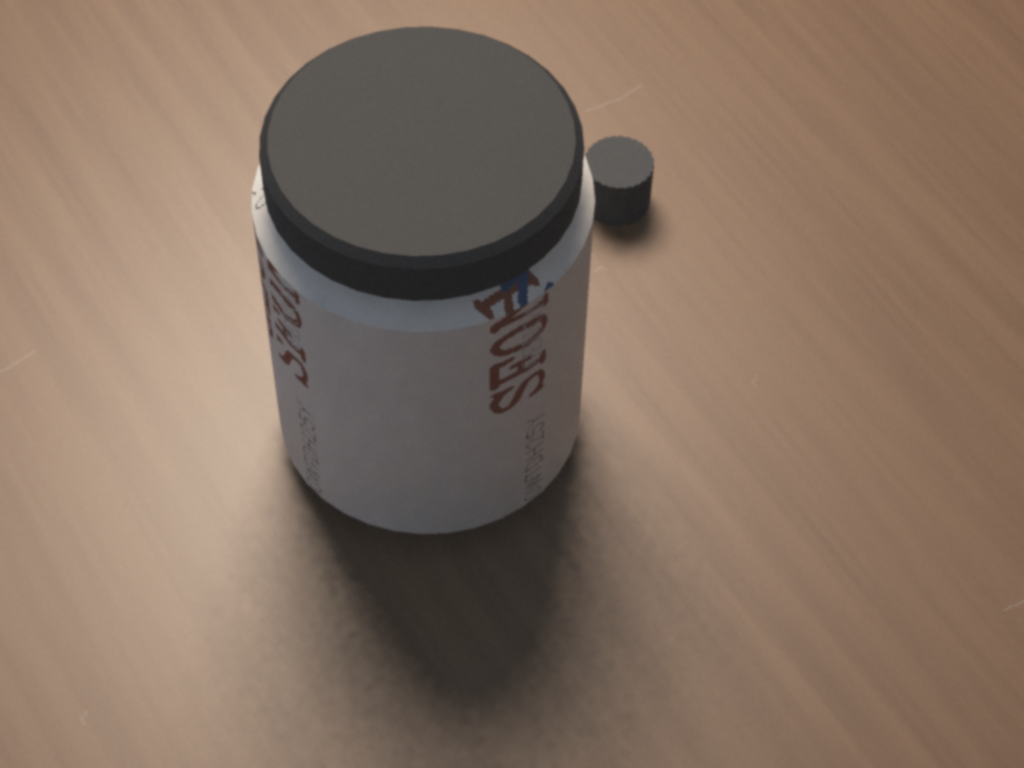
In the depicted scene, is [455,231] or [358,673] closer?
[455,231]

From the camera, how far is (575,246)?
1.556 feet

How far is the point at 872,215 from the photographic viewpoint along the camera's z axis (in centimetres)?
60.1

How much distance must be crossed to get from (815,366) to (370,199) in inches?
6.42

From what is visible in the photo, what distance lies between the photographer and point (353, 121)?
470 mm

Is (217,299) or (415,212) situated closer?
(415,212)

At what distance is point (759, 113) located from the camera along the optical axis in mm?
623

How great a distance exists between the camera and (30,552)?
53.2 cm

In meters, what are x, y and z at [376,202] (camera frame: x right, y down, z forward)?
(-0.029, -0.039, 0.456)

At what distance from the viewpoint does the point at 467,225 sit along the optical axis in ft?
1.486

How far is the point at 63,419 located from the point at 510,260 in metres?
0.159

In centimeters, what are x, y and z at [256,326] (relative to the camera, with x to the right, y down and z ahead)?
(-7.0, -1.6, 57.5)

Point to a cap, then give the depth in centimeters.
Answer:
(620,179), 58.5 centimeters

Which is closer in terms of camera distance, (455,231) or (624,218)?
(455,231)

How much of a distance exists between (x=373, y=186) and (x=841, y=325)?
0.562 ft

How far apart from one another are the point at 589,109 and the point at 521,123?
0.511 ft

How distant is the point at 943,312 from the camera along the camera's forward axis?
22.86 inches

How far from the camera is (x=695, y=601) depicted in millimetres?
526
